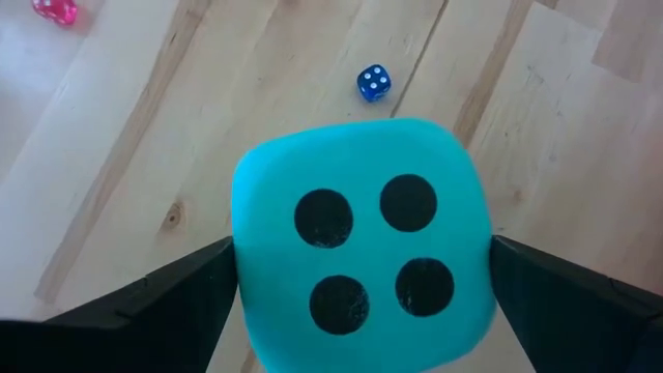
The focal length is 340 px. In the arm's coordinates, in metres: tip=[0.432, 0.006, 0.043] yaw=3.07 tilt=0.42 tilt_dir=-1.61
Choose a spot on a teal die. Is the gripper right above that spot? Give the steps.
Teal die: pixel (363, 222)
Where the gripper would land: (365, 247)
Offset right in the image: about -0.001 m
Offset up in the image: about 0.008 m
Image right, in the arm's axes = (cos(yaw), sin(yaw)) = (cos(3.07), sin(3.07)) = (-0.997, 0.072)
Image up, in the arm's axes = (-sin(yaw), cos(yaw)) = (-0.072, -0.997)
Move = offset right * image right + offset up * image up = -0.001 * (-0.997, 0.072) + 0.008 * (-0.072, -0.997) = (0.000, -0.008) m
Goal = tip + move = (0.432, 0.006) + (0.000, -0.008) = (0.432, -0.002) m
Length of the move = sqrt(0.000^2 + (-0.008)^2) = 0.008 m
Lined up (within 0.02 m)? 0.008 < 0.02, so yes
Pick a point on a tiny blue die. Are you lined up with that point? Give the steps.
Tiny blue die: pixel (374, 81)
Where the gripper would land: (365, 247)
Offset right in the image: about 0.009 m
Offset up in the image: about 0.076 m
Image right, in the arm's axes = (cos(yaw), sin(yaw)) = (cos(3.07), sin(3.07)) = (-0.997, 0.072)
Image up, in the arm's axes = (-sin(yaw), cos(yaw)) = (-0.072, -0.997)
Move = offset right * image right + offset up * image up = 0.009 * (-0.997, 0.072) + 0.076 * (-0.072, -0.997) = (-0.014, -0.075) m
Goal = tip + move = (0.432, 0.006) + (-0.014, -0.075) = (0.418, -0.069) m
Length of the move = sqrt((-0.014)^2 + (-0.075)^2) = 0.076 m
Lined up (within 0.02 m)? 0.076 >= 0.02, so no
